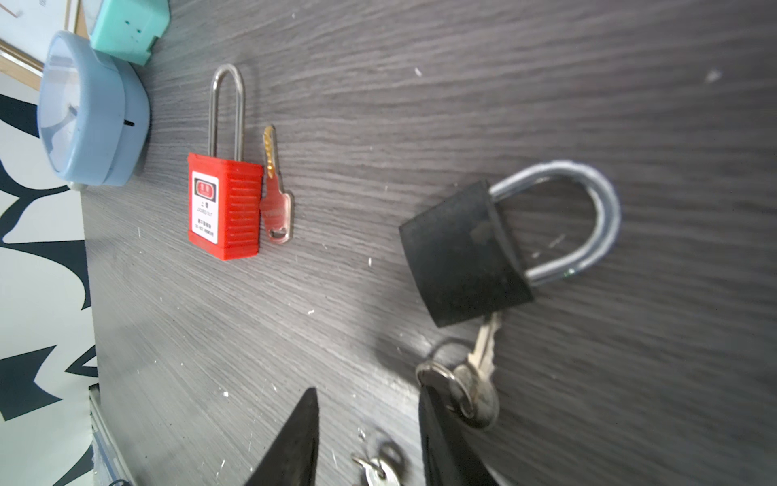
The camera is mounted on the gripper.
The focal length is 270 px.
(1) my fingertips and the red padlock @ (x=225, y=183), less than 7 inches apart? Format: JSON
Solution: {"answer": true}
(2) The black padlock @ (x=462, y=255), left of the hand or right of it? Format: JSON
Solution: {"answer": "right"}
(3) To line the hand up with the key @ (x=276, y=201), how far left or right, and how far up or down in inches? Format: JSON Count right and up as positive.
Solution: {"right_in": -1.7, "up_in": 1.8}
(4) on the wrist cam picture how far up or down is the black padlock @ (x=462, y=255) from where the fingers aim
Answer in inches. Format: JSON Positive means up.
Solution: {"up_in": 2.0}
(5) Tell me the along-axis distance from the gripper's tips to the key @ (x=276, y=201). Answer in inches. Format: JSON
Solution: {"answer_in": 2.6}
